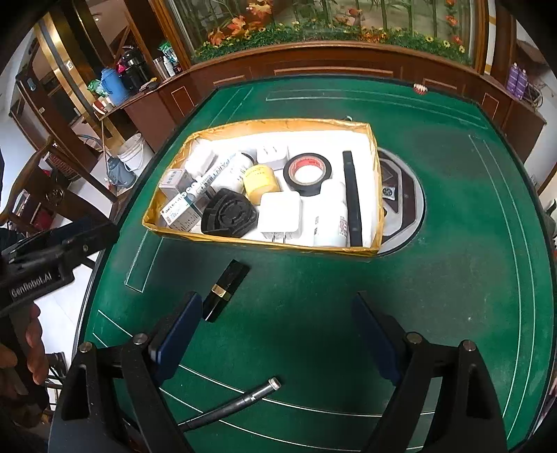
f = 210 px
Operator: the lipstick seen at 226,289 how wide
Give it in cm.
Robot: 2.3cm.
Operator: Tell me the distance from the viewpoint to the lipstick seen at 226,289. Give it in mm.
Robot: 214mm.
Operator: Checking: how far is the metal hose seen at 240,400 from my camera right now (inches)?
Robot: 6.2in.
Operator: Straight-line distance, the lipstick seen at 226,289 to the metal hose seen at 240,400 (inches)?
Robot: 4.7in.
